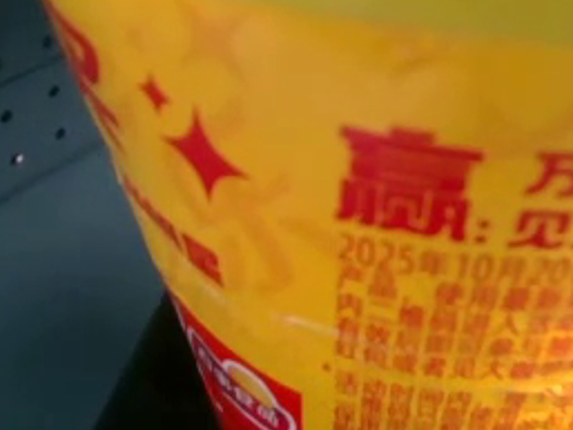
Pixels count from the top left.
Question: Give the depth of the point at (5,67) relative to the camera. Roughly is fine.
Answer: ~31 cm.

Question: Estimate how far the point at (14,226) lies from the point at (5,67) in the physical scene. Roughly is fine.
Answer: ~7 cm.

Question: What's the distance from my viewpoint to the point at (23,179)? Roughly is fine.
Answer: ~35 cm.

Question: So how far away from us is the point at (59,239) in this picture? Roughly is fine.
Answer: ~34 cm.

Question: Work out how far the point at (61,123) is from the camera's viewpoint. Roughly is fine.
Answer: ~35 cm.

Question: i need the depth for the point at (14,226)
Roughly is fine.
Answer: ~34 cm.

Question: Depth to the point at (1,125), please. Roughly is fine.
Answer: ~32 cm.

Question: Is the point at (103,210) less than 10 cm from the camera? (Y/N)
Answer: N.

